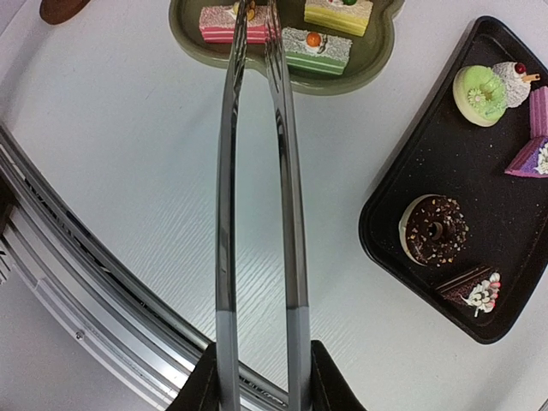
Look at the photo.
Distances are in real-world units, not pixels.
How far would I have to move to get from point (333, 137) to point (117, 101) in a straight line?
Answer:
I'd say 0.236 m.
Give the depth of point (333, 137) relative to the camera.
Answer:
Its depth is about 0.273 m.
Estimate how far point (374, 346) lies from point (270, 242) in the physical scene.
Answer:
About 0.157 m.
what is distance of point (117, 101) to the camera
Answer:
Roughly 0.286 m from the viewpoint.
